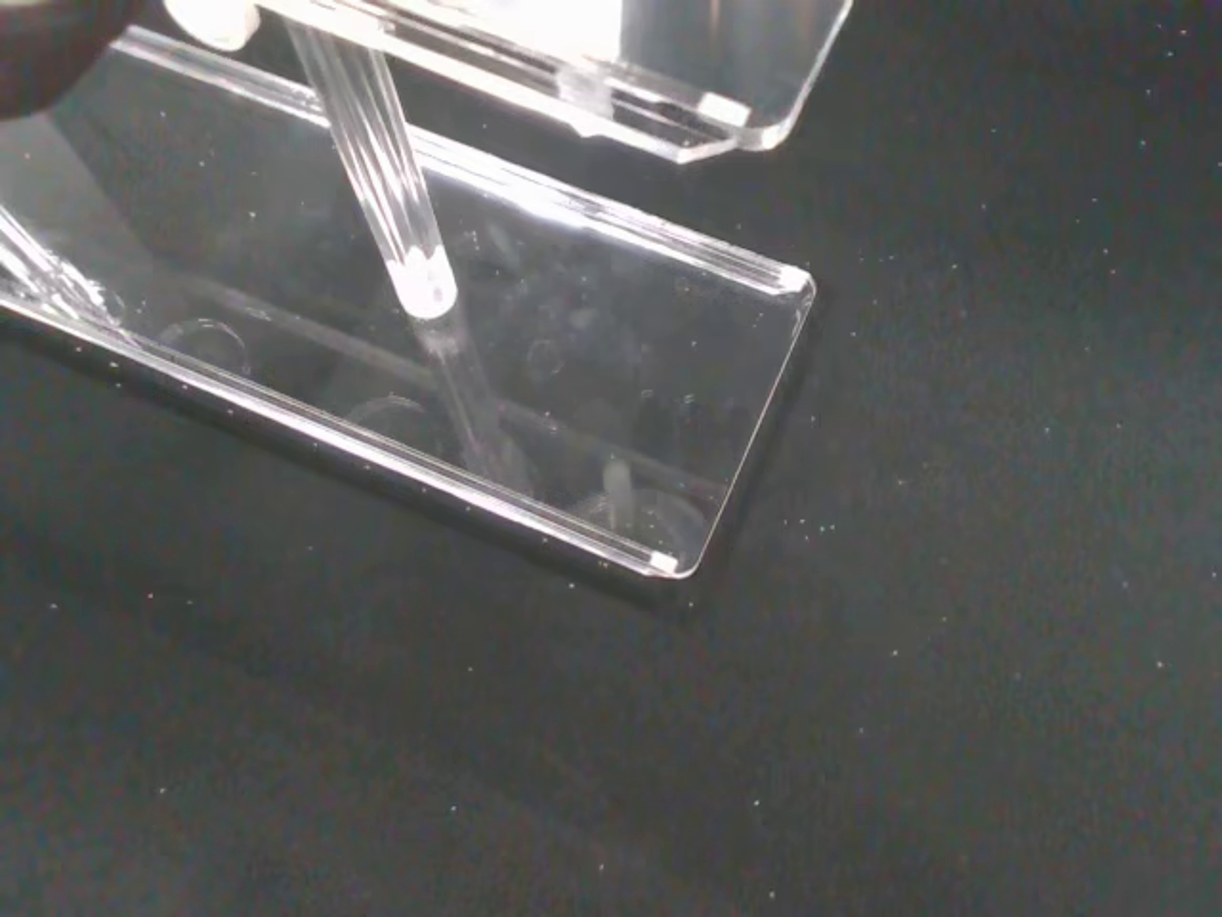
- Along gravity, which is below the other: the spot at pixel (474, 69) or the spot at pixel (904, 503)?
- the spot at pixel (904, 503)
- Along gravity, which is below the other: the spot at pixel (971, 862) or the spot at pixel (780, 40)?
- the spot at pixel (971, 862)
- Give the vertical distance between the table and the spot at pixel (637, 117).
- 17.4 cm
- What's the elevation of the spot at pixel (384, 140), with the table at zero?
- 8.0 cm
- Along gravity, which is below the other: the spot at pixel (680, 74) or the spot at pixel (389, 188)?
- the spot at pixel (389, 188)
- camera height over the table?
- 29.4 cm
